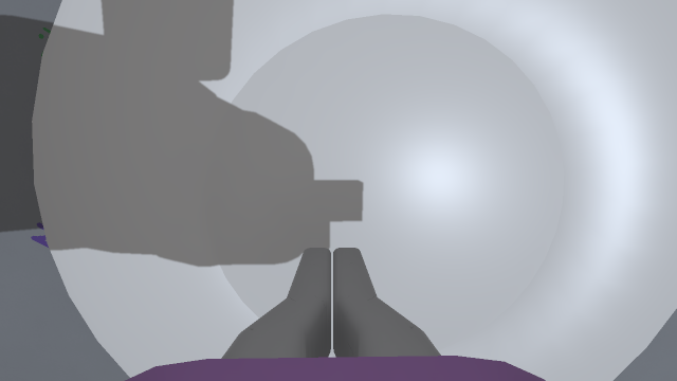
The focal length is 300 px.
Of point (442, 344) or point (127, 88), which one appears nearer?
point (127, 88)

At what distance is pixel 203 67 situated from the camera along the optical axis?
0.340 feet

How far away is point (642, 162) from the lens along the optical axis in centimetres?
11.3

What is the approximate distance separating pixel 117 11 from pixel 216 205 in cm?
7.0

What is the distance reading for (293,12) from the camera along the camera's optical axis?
4.01 inches

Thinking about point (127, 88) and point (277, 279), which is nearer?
point (127, 88)

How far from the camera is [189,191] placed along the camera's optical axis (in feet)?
0.384

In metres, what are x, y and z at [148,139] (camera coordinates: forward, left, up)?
(0.107, 0.068, 0.018)

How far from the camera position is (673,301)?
0.124 metres

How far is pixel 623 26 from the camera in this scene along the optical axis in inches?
3.97

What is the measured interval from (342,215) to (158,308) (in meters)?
0.084

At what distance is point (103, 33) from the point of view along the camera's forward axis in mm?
95

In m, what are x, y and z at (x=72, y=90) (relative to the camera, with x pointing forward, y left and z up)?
(0.099, 0.087, 0.033)

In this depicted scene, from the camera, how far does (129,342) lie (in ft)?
0.405

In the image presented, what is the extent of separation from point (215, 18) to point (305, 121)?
0.143ft

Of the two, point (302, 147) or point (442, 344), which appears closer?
point (302, 147)

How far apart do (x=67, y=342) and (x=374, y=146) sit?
0.166 m
